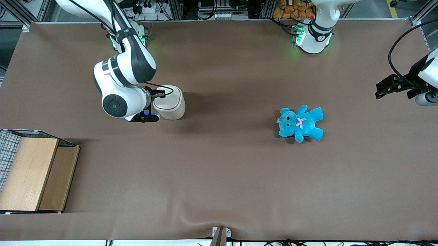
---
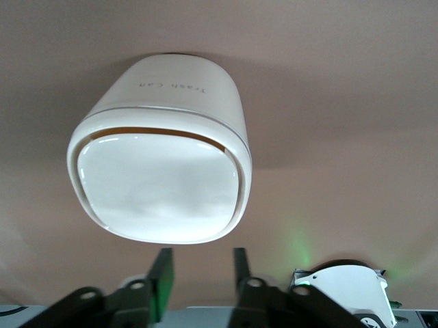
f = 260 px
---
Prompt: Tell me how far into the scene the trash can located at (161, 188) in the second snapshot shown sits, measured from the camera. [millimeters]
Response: Approximately 185mm.

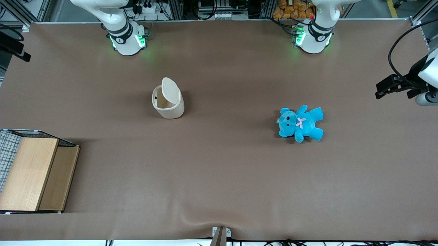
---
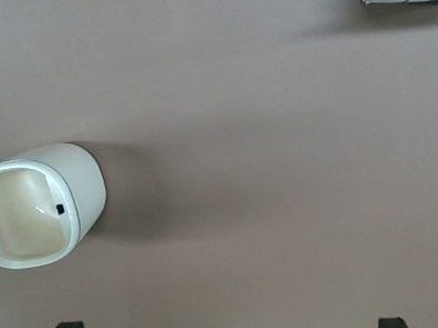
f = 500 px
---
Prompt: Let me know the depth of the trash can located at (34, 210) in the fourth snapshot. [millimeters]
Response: Approximately 640mm.

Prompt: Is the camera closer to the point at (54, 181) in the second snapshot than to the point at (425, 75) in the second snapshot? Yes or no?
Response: No.

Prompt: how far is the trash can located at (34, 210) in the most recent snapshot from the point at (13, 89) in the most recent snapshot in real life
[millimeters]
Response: Approximately 188mm.

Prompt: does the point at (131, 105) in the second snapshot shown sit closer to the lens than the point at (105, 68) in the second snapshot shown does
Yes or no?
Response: Yes.

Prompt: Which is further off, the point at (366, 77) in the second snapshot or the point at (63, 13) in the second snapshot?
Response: The point at (366, 77) in the second snapshot.

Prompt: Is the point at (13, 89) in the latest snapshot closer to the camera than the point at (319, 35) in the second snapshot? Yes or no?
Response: No.

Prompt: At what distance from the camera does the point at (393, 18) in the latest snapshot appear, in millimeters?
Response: Approximately 630mm.

